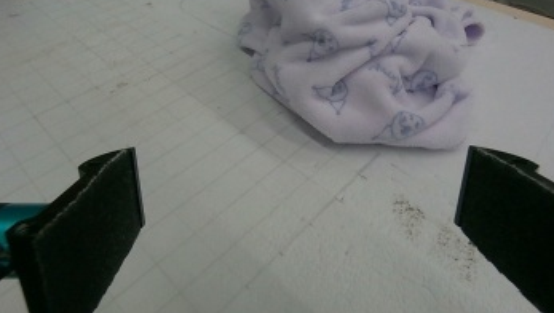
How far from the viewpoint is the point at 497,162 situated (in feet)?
0.268

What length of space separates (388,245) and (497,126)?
0.430 feet

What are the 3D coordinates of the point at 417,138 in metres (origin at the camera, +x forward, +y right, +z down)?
(0.219, 0.087, -0.012)

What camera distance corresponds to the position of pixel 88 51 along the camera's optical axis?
29.3 cm

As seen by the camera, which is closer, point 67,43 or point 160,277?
point 160,277

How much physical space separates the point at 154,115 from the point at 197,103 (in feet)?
0.105

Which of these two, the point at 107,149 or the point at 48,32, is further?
the point at 48,32

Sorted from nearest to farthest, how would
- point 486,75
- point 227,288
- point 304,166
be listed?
point 227,288, point 304,166, point 486,75

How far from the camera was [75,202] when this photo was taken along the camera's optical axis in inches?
2.50

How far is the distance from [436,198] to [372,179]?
36 mm

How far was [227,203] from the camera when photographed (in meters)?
0.193

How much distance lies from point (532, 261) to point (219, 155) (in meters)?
0.169

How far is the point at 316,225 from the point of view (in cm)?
18.5

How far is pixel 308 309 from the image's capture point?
0.514 ft

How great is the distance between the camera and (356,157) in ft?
0.719

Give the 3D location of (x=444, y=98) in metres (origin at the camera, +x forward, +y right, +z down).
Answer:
(0.224, 0.106, -0.037)

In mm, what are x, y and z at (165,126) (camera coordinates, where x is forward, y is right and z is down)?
(233, -76, -20)

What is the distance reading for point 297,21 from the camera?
0.701ft

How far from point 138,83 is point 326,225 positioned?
0.181m

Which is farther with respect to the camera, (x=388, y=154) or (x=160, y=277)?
(x=388, y=154)

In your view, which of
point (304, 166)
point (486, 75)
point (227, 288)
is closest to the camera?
point (227, 288)

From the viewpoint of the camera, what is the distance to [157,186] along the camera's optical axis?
19.9cm
